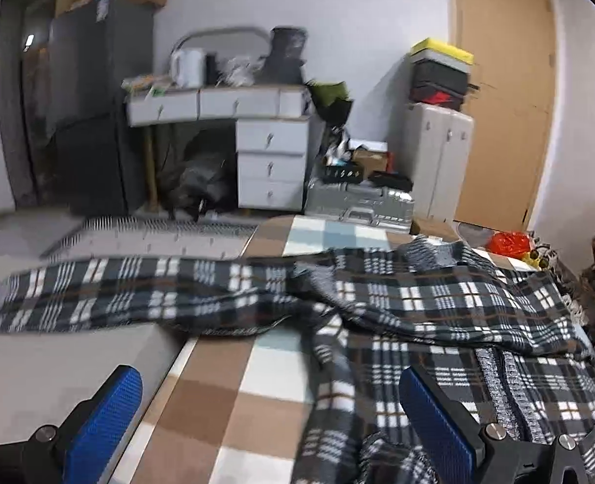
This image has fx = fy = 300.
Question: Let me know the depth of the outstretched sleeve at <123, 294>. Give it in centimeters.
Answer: about 26.8 centimeters

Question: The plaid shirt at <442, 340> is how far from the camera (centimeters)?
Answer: about 29.5 centimeters

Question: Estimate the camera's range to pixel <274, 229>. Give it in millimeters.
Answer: about 539 millimeters

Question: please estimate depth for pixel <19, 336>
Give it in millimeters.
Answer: about 203 millimeters

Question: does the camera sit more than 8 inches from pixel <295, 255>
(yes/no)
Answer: yes

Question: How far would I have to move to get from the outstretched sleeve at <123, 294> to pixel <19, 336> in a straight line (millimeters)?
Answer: about 130 millimeters

